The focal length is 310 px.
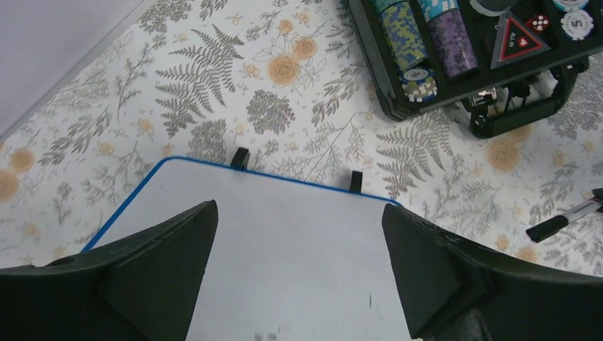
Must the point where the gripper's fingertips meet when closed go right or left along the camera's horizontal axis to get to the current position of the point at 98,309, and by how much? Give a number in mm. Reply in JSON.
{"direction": "left", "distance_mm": 42}

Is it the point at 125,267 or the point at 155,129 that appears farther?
the point at 155,129

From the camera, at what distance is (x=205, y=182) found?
39.2cm

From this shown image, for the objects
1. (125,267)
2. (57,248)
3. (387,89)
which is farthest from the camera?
(57,248)

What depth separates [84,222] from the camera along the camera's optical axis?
1.270ft

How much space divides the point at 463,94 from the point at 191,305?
35.9 centimetres

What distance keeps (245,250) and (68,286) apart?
0.346 meters

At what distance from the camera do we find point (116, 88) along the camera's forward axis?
393mm

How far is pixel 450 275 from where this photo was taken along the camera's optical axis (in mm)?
81

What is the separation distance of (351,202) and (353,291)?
0.379ft

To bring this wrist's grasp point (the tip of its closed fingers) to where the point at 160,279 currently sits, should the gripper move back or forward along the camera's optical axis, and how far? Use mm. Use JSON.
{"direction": "back", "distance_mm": 56}

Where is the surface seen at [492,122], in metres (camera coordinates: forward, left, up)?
(0.384, -0.240, 0.065)

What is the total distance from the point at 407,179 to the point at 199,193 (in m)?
0.272

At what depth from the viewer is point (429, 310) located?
0.095m

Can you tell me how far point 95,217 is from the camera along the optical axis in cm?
38.8

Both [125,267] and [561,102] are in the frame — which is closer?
[125,267]

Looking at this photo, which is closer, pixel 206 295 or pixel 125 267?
pixel 125 267

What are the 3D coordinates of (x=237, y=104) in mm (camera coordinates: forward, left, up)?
(397, 86, 90)

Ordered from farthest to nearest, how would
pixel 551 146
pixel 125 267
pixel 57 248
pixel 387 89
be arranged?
pixel 551 146
pixel 57 248
pixel 387 89
pixel 125 267

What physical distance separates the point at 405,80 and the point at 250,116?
0.640ft

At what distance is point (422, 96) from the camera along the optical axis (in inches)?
13.67

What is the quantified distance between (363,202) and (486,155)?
0.179 meters

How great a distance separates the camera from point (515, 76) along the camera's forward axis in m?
0.356

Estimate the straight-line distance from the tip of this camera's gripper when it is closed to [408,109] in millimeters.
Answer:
255

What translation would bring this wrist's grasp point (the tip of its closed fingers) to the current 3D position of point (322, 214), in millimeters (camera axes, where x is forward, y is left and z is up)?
(248, -27, -34)

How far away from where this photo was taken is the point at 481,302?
2.66 inches

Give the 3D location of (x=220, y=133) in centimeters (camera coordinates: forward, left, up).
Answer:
(39.6, 10.7, 5.2)
